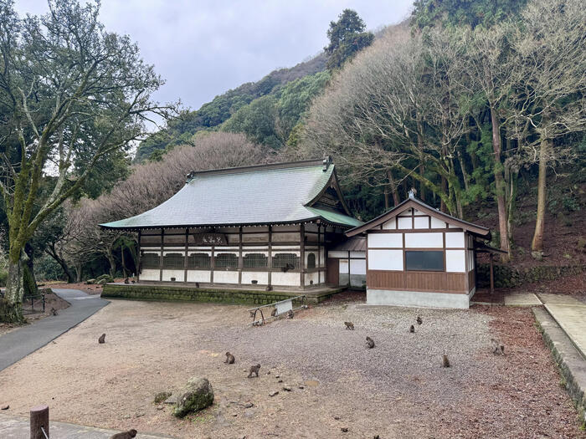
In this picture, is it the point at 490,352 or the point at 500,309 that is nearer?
the point at 490,352

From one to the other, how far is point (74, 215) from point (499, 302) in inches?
1201

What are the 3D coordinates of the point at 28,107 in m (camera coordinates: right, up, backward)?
(-10.59, 4.49, -13.95)

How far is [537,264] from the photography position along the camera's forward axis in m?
16.7

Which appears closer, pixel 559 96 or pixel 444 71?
pixel 559 96

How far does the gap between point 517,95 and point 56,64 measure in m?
20.9

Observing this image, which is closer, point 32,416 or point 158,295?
point 32,416

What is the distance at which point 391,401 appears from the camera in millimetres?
5242

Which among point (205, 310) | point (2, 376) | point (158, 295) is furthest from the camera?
point (158, 295)

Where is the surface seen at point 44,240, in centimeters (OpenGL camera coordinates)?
(-1585, -134, -2227)

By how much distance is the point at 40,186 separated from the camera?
59.4 feet

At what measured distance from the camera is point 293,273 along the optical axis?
15.7 metres

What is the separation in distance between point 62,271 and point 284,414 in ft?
128

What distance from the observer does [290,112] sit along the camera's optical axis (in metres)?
40.4

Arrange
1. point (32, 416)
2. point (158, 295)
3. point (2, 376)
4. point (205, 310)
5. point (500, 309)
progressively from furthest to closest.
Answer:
point (158, 295) > point (205, 310) > point (500, 309) > point (2, 376) > point (32, 416)

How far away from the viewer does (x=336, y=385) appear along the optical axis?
19.4 feet

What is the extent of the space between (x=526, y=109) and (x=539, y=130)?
3.25m

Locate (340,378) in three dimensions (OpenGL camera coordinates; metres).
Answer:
(0.85, -2.84, -6.23)

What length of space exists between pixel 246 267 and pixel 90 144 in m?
9.79

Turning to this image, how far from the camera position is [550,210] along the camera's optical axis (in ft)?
68.9

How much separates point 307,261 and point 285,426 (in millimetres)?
11386

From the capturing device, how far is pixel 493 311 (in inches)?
452

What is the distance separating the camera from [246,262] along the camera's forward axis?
16875 millimetres
